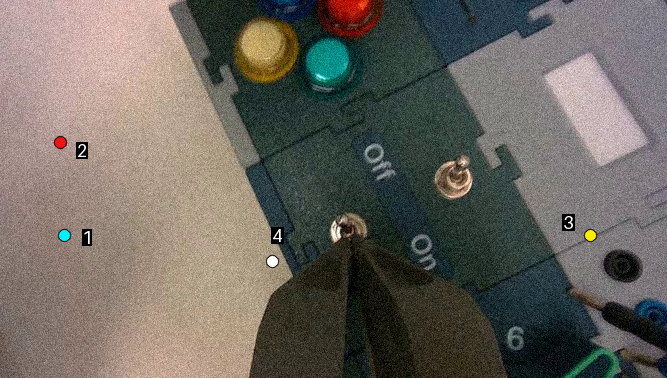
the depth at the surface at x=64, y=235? Roughly 262mm.
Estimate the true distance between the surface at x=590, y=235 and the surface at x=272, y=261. Roughly 187mm.
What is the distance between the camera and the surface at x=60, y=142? Maybe 271mm.
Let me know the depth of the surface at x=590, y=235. Around 144mm.
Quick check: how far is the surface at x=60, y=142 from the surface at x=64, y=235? Around 77mm.
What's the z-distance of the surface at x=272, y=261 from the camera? Depth: 243mm.
